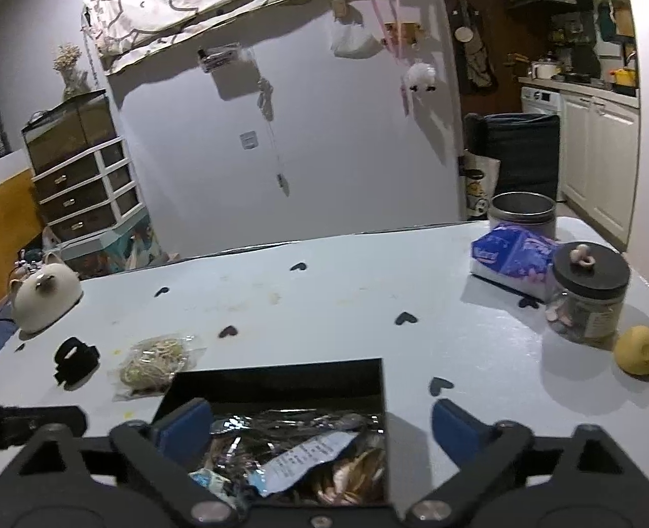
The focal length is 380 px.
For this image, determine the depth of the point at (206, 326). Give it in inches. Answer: Its depth is about 20.2 inches.
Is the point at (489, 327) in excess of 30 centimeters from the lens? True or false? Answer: True
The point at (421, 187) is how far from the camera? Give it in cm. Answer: Roughly 121.6 centimeters from the viewpoint.
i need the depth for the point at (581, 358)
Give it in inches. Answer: The depth is 12.6 inches.
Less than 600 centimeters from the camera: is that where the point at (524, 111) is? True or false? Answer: True
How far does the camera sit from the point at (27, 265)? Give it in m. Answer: I'd estimate 0.614 meters.
